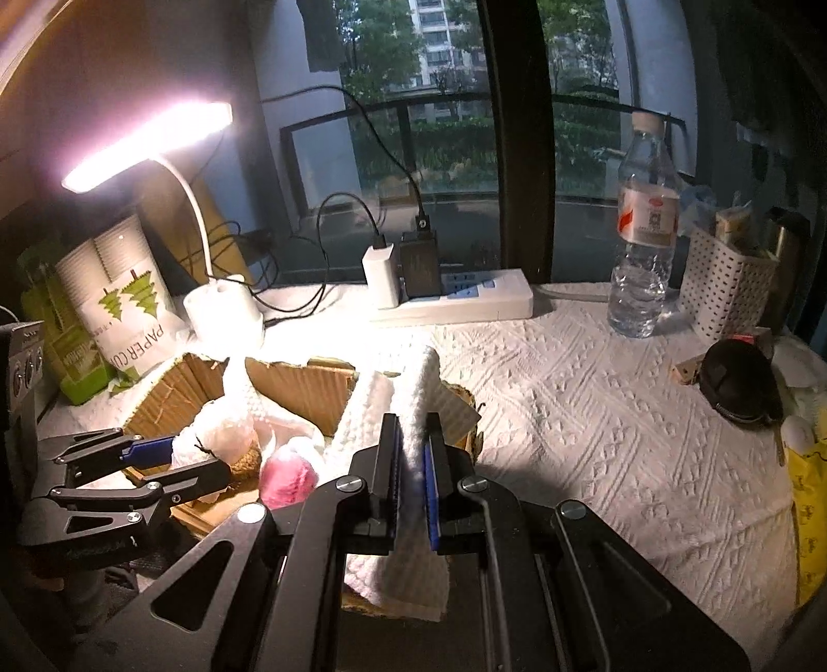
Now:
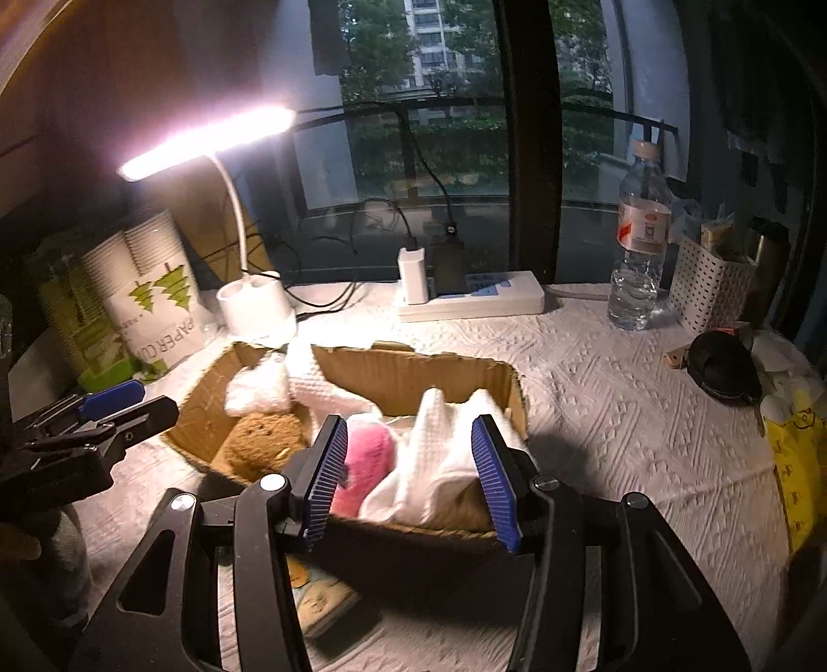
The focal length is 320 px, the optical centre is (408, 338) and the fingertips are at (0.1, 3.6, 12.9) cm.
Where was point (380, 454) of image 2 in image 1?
[294, 493]
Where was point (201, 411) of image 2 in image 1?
[151, 425]
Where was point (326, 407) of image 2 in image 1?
[262, 427]
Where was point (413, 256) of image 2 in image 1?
[380, 254]
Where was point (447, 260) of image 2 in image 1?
[420, 259]
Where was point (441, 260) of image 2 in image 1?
[413, 259]
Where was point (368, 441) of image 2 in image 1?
[281, 478]
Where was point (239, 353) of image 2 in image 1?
[189, 364]
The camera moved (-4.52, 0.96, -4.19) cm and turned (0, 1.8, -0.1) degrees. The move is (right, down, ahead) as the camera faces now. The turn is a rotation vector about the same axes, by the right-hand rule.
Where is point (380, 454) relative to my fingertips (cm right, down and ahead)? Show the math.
In image 1: (294, 493)
Lens distortion: too large to triangulate
Estimated depth ≈ 18.2 cm
Right of the camera ≈ -1.7 cm
Down from the camera ≈ 7.0 cm
From the fingertips = (right, down, depth) − fingertips = (-1.7, 7.0, 18.2) − (0.1, 3.6, 12.9) = (-1.8, 3.4, 5.3) cm
Between the fingers? no
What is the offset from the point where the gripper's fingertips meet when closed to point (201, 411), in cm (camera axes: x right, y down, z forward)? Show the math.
In image 1: (151, 425)
Lens distortion: too large to triangulate
Estimated depth ≈ 23.9 cm
Right of the camera ≈ -18.7 cm
Down from the camera ≈ 6.7 cm
From the fingertips = (right, down, depth) − fingertips = (-18.7, 6.7, 23.9) − (0.1, 3.6, 12.9) = (-18.8, 3.1, 11.0) cm
Between the fingers? no
